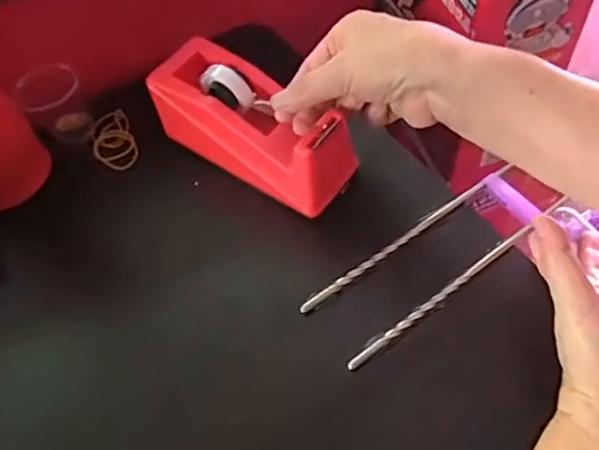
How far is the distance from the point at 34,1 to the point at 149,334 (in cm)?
32.8

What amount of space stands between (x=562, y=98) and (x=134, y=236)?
1.399 feet

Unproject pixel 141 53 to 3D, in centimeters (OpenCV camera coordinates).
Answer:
(-14.7, -15.9, 54.9)

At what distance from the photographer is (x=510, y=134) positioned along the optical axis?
1.036 ft

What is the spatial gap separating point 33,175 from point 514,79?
34.8 centimetres

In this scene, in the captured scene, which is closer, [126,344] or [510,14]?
[510,14]

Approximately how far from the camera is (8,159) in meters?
0.42

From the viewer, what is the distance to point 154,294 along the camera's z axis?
1.998 ft

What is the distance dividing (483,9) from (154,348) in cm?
44.6

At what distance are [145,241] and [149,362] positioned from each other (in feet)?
0.41

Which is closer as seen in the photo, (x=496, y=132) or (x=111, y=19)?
(x=496, y=132)

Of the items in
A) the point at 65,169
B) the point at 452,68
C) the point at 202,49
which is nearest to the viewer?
the point at 452,68

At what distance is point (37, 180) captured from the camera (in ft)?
1.49

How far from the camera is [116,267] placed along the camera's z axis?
58.0 cm

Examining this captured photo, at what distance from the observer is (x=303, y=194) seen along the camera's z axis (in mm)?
411

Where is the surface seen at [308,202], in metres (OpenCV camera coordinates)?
(0.006, -0.016, 0.413)

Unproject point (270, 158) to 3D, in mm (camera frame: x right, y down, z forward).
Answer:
(-20, -46, 408)

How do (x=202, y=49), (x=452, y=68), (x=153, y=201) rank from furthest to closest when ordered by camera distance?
(x=153, y=201)
(x=202, y=49)
(x=452, y=68)

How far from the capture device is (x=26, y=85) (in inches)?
17.80

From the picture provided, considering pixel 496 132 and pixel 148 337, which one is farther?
pixel 148 337

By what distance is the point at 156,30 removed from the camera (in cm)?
55.2

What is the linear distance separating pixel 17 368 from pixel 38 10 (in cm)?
31.0

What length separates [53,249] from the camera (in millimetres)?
535
